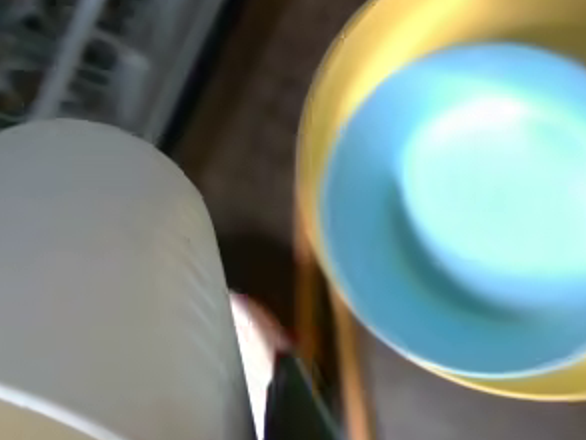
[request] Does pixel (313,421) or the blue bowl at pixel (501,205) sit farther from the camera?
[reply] blue bowl at pixel (501,205)
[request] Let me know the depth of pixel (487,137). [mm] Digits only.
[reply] 282
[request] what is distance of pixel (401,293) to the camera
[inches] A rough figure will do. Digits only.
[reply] 11
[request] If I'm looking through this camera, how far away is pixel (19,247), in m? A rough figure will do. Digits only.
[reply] 0.07
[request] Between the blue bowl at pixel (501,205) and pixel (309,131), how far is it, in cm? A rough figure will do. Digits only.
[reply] 9
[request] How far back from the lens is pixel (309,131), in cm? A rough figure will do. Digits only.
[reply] 30
